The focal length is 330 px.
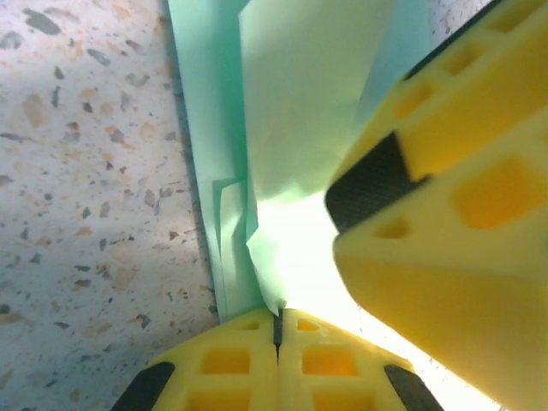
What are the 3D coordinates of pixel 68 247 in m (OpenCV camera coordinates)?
(-0.040, 0.008, 0.064)

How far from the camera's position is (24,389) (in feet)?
0.209

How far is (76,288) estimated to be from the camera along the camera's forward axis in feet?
0.217

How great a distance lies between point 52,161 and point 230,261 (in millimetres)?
44

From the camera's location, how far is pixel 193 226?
3.09 inches

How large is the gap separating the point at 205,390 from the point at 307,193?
0.186 feet

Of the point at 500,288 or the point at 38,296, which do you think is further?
the point at 38,296

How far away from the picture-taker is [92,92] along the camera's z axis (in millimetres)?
63

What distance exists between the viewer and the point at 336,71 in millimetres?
96

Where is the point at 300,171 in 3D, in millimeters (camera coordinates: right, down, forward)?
(8, -9, 93)

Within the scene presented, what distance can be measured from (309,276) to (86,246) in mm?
62

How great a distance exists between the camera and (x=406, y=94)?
0.075 meters

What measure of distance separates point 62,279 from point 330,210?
0.057 m

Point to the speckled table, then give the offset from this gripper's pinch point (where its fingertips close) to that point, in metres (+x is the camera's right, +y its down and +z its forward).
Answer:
[85,171], offset (-0.038, -0.041, -0.029)

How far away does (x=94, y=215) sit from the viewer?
2.60 inches

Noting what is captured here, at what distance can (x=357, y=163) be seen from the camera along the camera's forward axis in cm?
7.0

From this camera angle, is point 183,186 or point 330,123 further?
point 330,123

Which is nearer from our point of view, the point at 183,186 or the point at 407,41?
the point at 183,186
